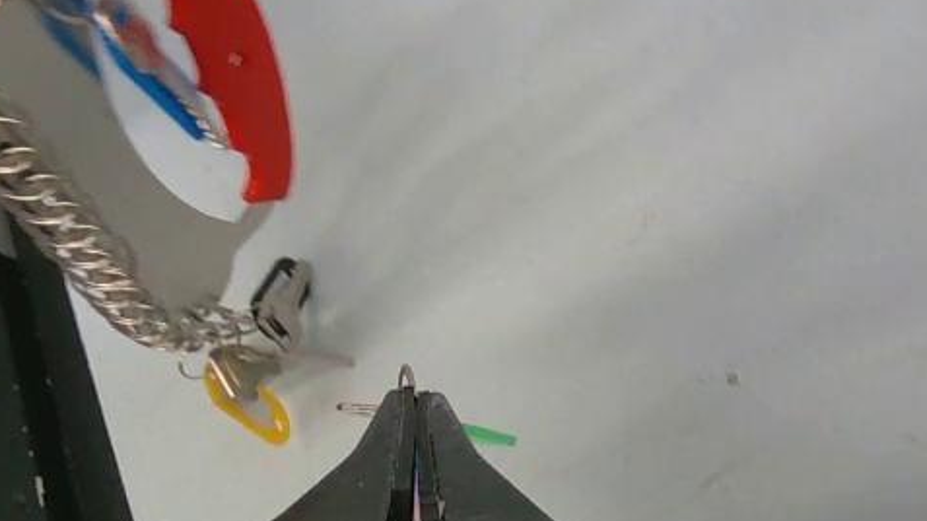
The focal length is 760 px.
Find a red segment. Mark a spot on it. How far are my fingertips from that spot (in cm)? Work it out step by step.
Where the fingertips would meet: pixel (416, 407), depth ≈ 14.9 cm
Red segment: pixel (216, 14), depth ≈ 20.9 cm
Forward = object depth − fingertip depth = 20.9 − 14.9 = 6.0 cm
Right of the fingertips ≈ -5.6 cm
Down from the fingertips ≈ -10.2 cm
Distance = √(forward² + right² + down²) = √(6.0² + (-5.6)² + (-10.2)²) = 13.1 cm
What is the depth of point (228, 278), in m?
0.276
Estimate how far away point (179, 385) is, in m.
0.354
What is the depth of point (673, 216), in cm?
30.1
